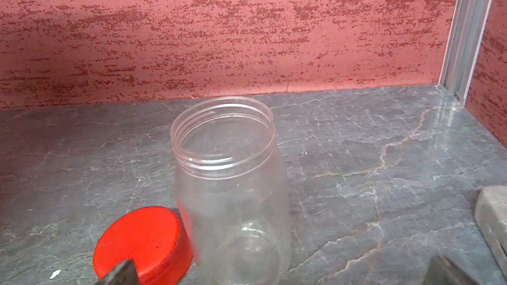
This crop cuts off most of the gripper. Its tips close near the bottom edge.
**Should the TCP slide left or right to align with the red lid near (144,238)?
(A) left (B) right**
(A)

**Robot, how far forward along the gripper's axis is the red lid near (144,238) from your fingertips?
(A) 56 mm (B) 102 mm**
(B)

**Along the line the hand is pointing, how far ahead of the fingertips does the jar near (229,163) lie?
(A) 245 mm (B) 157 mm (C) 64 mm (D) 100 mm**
(C)

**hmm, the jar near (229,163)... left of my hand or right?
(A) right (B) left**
(B)

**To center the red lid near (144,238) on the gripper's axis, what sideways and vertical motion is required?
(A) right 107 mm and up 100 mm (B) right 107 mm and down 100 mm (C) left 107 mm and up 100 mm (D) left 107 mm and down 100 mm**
(D)

